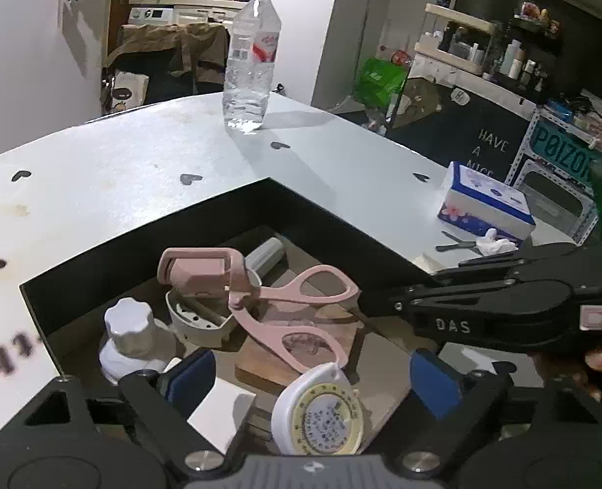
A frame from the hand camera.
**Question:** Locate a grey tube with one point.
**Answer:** 267,254

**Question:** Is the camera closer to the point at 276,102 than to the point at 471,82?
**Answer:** Yes

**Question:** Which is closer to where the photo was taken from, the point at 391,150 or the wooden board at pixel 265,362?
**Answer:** The wooden board at pixel 265,362

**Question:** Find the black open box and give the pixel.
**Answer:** 196,225

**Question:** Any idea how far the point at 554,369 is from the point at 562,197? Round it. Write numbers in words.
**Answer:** One hundred forty centimetres

